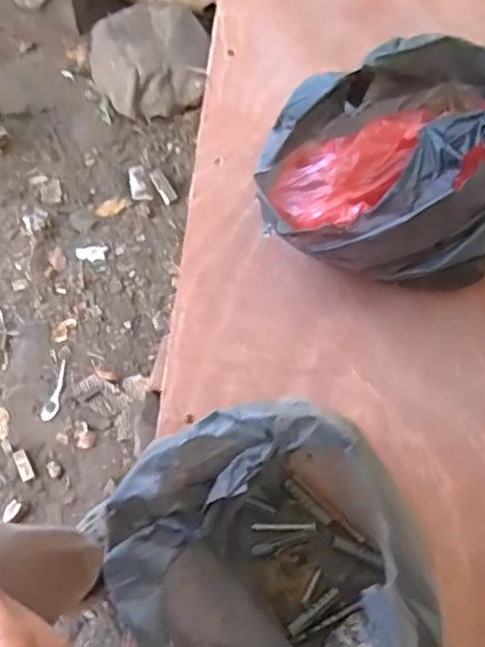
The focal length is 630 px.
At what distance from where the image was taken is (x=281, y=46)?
60.0 cm

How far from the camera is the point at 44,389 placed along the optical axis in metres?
1.595

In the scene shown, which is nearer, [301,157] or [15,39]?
[301,157]

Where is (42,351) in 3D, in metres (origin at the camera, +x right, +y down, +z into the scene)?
(-0.520, 0.074, 1.631)

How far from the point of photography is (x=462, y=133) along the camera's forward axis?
0.413 m

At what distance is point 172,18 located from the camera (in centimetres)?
200.9

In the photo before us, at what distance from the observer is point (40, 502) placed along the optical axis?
1455mm

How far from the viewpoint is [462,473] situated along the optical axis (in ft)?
1.419

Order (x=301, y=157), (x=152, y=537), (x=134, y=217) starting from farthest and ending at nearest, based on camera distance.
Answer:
(x=134, y=217) > (x=301, y=157) > (x=152, y=537)

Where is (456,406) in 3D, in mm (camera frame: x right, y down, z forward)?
(152, 60, 450)

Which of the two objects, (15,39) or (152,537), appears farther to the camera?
(15,39)

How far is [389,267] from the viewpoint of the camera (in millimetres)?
436

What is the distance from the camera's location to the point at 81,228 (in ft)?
5.999

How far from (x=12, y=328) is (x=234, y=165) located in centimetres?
126.7

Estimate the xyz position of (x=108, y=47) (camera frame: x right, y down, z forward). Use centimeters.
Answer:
(-39.0, -79.6, 190.5)

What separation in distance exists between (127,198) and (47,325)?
1.531 feet

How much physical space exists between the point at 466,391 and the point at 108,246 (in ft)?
4.820

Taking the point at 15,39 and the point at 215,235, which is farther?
the point at 15,39

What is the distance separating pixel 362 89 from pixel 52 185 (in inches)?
65.19

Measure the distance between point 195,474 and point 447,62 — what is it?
0.319 meters

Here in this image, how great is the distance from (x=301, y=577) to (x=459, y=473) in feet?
0.433

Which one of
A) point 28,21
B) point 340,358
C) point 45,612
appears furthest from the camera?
point 28,21

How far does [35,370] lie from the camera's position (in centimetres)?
161.4
